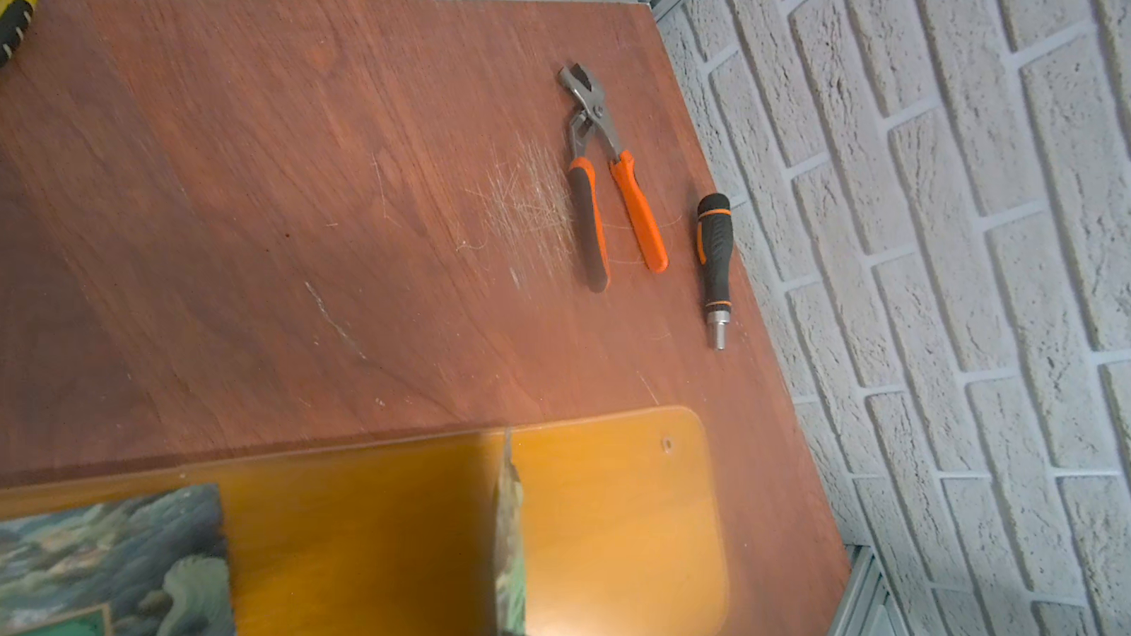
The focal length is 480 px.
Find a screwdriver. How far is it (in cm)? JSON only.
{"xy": [713, 210], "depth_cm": 49.6}
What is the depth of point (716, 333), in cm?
49.8
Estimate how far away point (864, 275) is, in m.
0.54
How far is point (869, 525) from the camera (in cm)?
66.0
